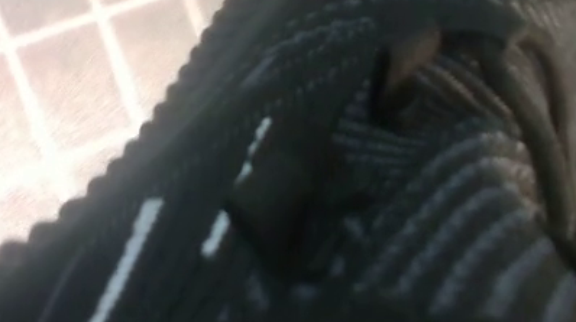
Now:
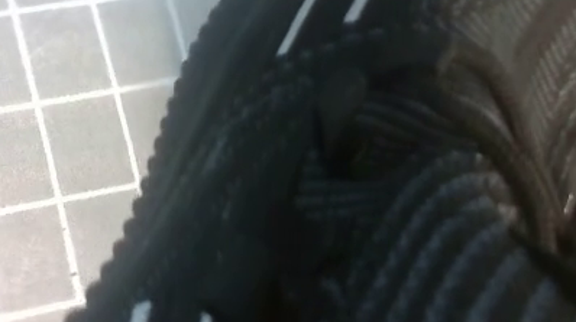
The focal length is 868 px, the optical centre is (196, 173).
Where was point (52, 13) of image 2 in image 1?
out of view
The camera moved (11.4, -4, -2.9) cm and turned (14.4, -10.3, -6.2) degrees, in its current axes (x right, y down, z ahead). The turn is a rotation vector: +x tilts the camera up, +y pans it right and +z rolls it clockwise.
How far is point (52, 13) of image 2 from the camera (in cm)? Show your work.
In image 1: out of view, so can't triangulate
Depth by eye ~ 43.1 cm
